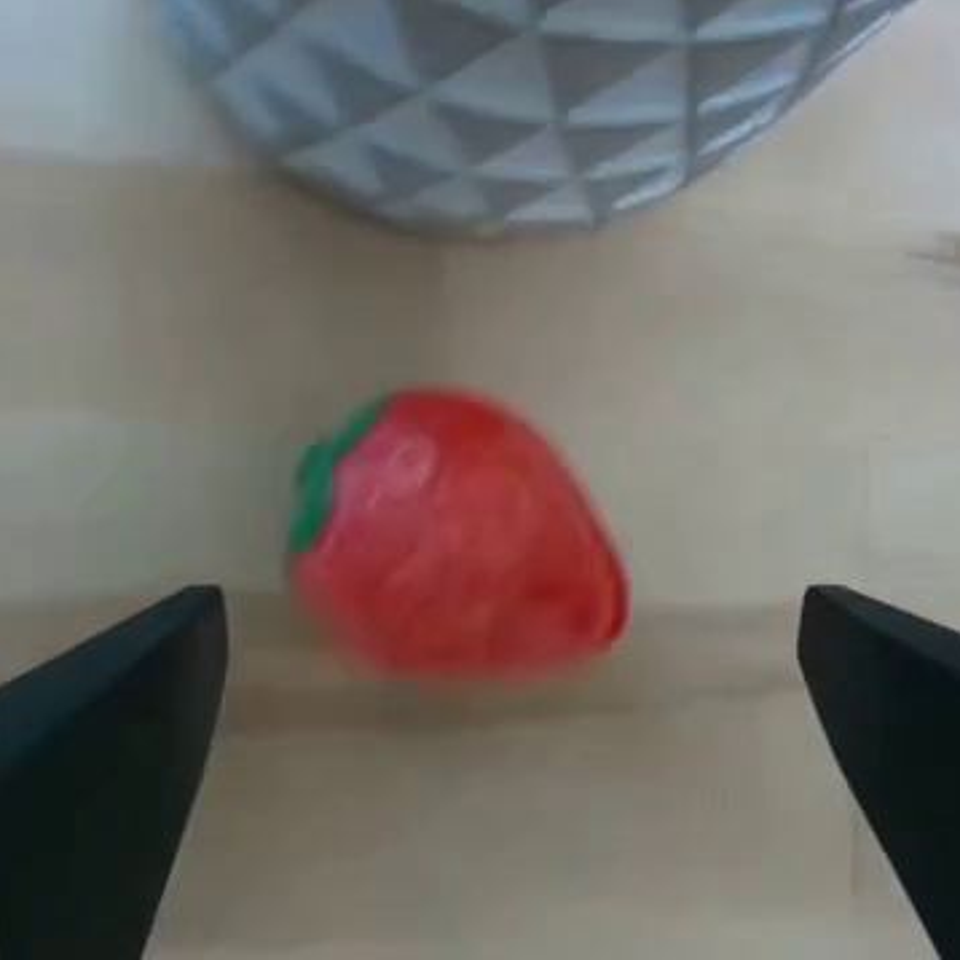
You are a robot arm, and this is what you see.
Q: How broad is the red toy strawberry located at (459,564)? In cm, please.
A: That'd be about 4.4 cm.
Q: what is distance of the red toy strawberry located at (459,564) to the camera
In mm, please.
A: Its depth is about 114 mm.
